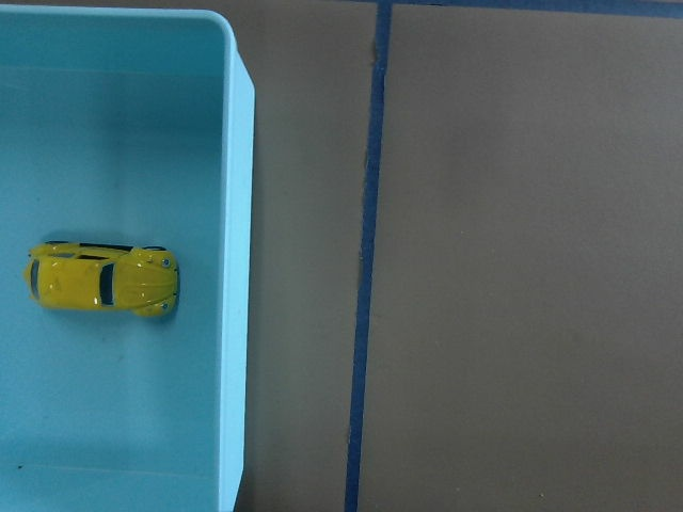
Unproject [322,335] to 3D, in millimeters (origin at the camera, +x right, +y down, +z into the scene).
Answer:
(-15, 61, 374)

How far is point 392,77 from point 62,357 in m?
0.325

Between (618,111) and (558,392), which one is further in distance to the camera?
(558,392)

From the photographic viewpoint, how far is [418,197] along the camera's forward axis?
35.9cm

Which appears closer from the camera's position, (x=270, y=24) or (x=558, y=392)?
(x=270, y=24)

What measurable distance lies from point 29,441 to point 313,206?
29.2 centimetres

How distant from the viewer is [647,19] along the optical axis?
0.339 metres

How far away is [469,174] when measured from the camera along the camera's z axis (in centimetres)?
35.6

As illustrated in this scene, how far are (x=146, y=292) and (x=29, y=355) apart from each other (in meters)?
0.122

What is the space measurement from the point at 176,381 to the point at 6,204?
0.182m

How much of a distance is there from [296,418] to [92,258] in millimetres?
189

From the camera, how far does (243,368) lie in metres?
0.363

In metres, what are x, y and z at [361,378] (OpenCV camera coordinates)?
(0.014, 0.095, 0.377)

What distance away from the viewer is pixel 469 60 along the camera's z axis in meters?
0.346

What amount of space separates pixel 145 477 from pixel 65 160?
0.818 feet

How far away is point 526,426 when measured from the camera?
1.237ft

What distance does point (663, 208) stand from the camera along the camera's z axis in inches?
13.95

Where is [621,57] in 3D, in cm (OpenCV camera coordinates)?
(19.4, -13.8, 34.3)

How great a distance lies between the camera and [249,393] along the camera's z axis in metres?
0.380

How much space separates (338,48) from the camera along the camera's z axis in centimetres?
34.8

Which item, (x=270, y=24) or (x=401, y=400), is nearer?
(x=270, y=24)
